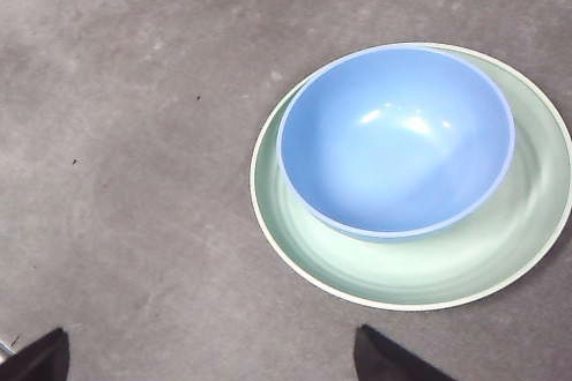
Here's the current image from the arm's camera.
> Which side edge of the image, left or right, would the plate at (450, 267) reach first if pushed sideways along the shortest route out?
right
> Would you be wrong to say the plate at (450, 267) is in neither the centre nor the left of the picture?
no
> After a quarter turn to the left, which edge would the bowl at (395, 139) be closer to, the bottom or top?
top
